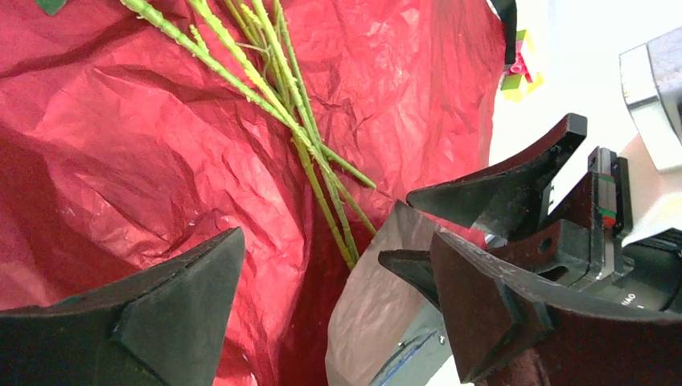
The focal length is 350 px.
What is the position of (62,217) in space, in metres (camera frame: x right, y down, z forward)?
(-0.134, 0.010, 0.164)

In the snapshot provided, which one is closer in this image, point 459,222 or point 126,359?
point 126,359

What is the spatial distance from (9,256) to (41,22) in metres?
0.105

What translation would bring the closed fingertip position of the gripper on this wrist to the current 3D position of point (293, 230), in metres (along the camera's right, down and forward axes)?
(-0.034, 0.006, 0.105)

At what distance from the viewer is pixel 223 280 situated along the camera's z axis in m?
0.124

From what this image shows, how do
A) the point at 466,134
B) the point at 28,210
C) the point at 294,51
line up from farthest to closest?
the point at 466,134 → the point at 294,51 → the point at 28,210

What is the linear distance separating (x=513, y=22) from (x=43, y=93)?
1.634 ft

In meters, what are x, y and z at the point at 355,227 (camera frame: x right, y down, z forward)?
(0.010, 0.026, 0.290)

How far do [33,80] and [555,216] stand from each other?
260 mm

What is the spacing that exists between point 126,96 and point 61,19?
0.127ft

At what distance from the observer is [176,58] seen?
18.9cm

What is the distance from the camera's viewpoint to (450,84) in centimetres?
37.4

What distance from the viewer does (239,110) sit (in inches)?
8.56

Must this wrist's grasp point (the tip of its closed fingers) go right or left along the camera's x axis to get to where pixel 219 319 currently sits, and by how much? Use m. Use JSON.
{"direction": "left", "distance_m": 0.041}

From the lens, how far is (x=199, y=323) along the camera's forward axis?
0.339 feet

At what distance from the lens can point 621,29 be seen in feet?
1.774

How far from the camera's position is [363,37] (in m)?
0.288

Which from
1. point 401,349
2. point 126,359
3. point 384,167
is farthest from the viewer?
point 401,349

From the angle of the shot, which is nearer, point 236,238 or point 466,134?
point 236,238

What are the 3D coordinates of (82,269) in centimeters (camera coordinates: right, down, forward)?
(-13.0, 3.7, 17.1)

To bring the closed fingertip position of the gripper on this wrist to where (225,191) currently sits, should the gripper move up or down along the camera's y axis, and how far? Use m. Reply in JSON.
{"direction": "up", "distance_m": 0.022}

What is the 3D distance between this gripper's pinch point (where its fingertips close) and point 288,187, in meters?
0.109

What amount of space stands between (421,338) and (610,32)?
57.0cm

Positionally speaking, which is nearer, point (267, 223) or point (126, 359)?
point (126, 359)

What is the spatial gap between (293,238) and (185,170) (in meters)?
0.090

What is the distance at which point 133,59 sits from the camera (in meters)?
0.174

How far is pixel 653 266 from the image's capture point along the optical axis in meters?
0.160
